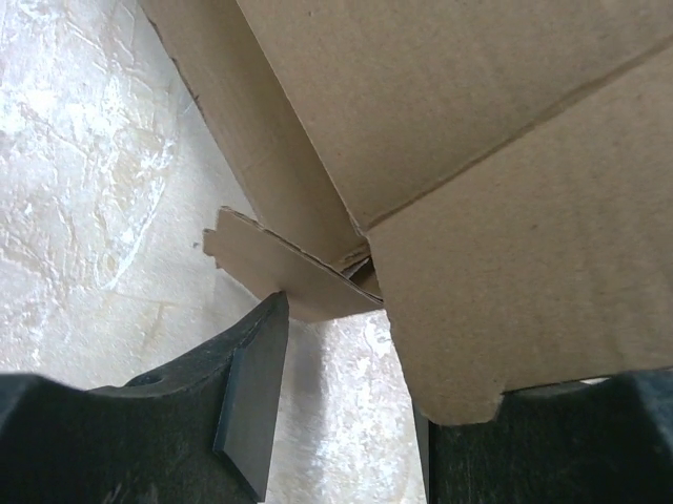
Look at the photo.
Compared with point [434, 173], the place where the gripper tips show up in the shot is lower.
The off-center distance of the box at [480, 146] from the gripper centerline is 27 millimetres right.
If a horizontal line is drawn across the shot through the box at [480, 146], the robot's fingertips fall below it.
